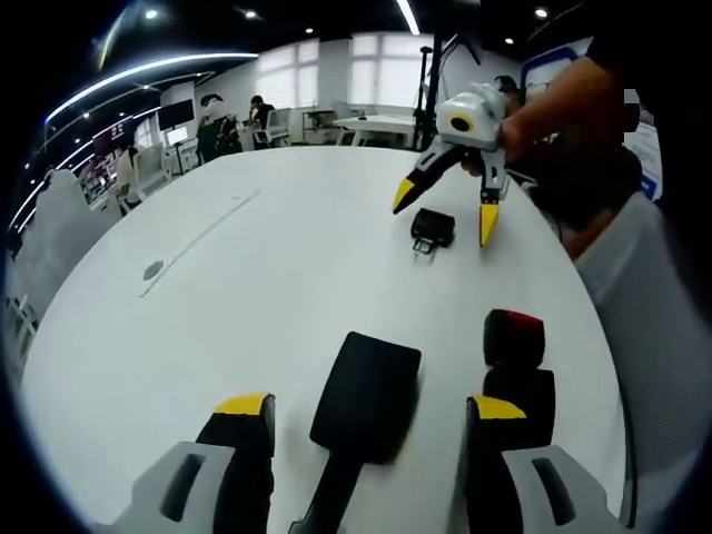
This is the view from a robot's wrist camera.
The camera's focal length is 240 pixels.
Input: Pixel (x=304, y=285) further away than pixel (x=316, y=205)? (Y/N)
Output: N.
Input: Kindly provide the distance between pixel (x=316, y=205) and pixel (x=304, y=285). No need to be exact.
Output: Approx. 7 inches.
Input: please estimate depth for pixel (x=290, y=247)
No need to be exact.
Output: Approx. 10 inches.
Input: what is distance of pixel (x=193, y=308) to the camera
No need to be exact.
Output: Approx. 8 inches.
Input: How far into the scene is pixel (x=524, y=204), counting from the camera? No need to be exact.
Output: Approx. 16 inches.
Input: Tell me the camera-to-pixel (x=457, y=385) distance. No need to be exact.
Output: Approx. 6 inches.
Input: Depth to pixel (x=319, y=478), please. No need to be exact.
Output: Approx. 4 inches.
